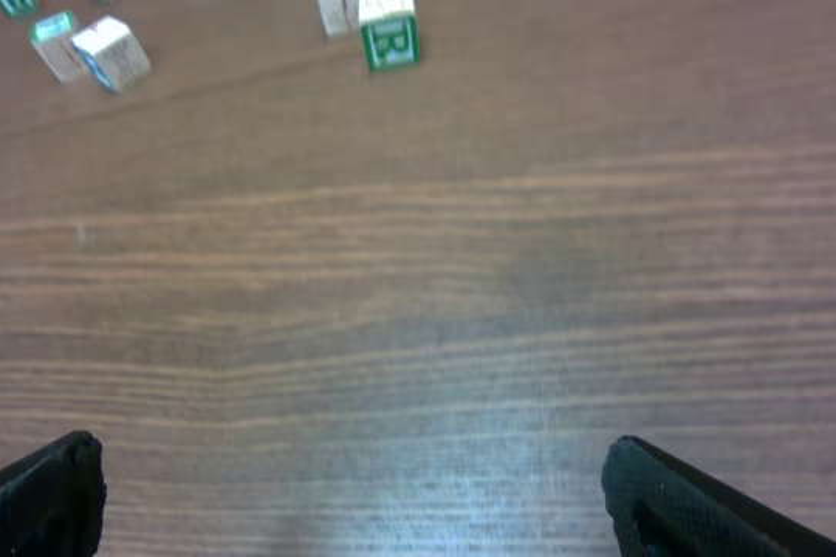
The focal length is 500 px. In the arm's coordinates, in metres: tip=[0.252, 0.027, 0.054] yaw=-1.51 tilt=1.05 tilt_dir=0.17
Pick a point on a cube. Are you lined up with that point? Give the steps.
Cube: pixel (110, 48)
Where the gripper would land if lowered vertically: (404, 520)
Offset right in the image ≈ -0.172 m
Offset up in the image ≈ 0.268 m
Image right, in the arm's axes = (cos(yaw), sin(yaw)) = (cos(-1.51), sin(-1.51)) = (0.061, -0.998)
Image up, in the arm's axes = (-sin(yaw), cos(yaw)) = (0.998, 0.061)
Move = offset right × image right + offset up × image up = -0.172 × (0.061, -0.998) + 0.268 × (0.998, 0.061) = (0.257, 0.188) m
New position = tip + move = (0.252, 0.027) + (0.257, 0.188) = (0.509, 0.215) m
Length of the move = √(0.257² + 0.188²) = 0.318 m
Lined up (within 0.02 m)? 0.318 ≥ 0.02, so no
